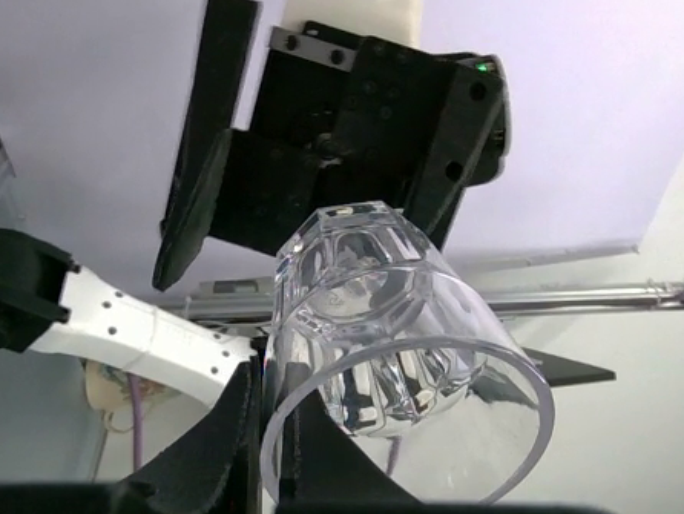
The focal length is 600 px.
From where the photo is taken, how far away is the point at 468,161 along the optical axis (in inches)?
9.29

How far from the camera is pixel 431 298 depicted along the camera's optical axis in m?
0.122

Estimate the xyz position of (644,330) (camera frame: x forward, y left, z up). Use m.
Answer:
(1.097, -0.542, -0.133)

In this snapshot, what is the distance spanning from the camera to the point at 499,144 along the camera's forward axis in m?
0.338

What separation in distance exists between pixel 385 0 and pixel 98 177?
0.561 metres

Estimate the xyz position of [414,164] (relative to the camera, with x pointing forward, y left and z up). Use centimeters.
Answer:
(26.0, -3.0, 3.9)

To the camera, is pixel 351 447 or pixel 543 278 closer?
pixel 351 447

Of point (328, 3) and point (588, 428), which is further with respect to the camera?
point (588, 428)

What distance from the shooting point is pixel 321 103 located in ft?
0.884

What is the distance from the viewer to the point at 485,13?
0.670 metres

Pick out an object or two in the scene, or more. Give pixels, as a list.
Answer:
- clear glass (399, 347)

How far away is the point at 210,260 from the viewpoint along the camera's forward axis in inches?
32.36

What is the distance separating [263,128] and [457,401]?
0.540ft

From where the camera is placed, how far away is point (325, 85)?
0.268 m

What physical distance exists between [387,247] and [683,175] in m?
0.856

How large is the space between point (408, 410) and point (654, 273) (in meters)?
0.945

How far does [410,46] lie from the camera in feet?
0.873

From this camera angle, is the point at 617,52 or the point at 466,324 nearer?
the point at 466,324
